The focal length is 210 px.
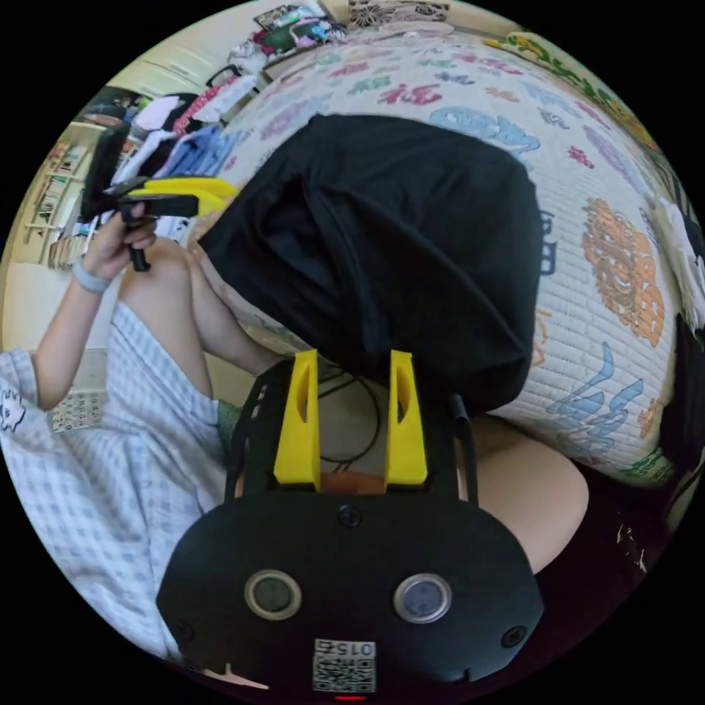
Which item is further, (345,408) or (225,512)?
(345,408)

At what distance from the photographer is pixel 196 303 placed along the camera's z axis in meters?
0.325

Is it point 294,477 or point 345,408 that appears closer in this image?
point 294,477

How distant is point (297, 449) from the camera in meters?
0.067

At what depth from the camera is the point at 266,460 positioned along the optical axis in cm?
6.3

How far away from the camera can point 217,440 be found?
252 mm

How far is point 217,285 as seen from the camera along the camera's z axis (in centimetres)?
32.1

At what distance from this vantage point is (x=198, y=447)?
0.208m

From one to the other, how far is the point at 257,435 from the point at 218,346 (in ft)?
1.372

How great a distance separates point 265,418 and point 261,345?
1.497ft

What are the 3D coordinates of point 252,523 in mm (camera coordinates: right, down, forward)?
(-27, 44, 41)

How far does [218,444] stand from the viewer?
251mm

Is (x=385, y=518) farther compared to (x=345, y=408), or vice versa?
(x=345, y=408)

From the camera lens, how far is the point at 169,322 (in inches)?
9.93

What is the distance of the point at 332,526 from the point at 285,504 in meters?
0.014

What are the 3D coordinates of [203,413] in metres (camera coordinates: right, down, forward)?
(-0.221, 0.082, 0.250)

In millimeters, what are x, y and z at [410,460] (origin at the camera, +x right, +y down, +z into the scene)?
(19, 34, 63)

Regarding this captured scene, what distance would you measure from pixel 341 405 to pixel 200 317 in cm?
57.9

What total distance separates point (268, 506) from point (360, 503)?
25 millimetres

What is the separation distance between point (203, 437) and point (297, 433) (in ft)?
0.852

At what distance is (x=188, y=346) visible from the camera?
0.278 m
